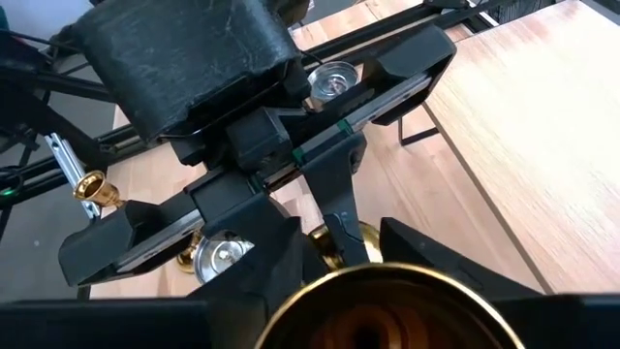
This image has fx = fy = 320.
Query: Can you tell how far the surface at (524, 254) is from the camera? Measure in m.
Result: 0.223
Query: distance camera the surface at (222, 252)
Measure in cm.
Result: 34.3
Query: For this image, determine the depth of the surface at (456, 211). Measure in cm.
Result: 39.6
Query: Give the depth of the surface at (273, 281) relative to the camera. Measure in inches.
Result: 2.5
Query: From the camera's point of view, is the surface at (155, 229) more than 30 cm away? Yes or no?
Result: no
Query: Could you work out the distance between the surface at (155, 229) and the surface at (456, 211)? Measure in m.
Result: 0.359
